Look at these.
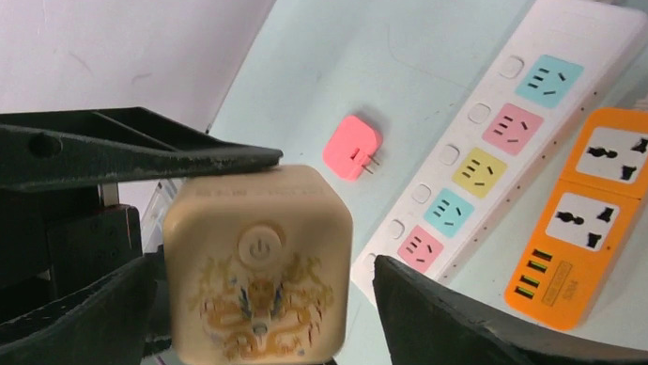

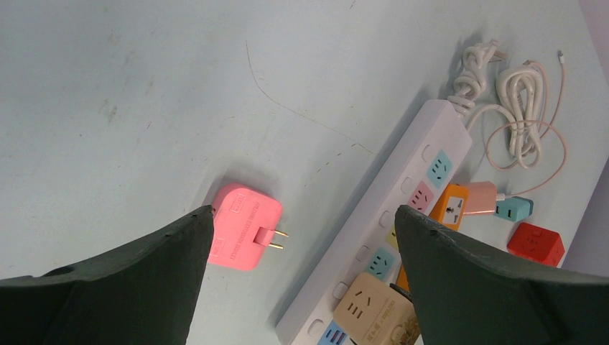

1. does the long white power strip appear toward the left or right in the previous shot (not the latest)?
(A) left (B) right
B
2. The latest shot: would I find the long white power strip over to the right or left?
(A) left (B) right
B
